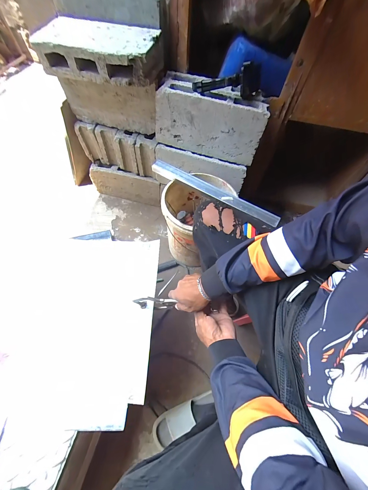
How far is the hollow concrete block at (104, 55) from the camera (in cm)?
71.1
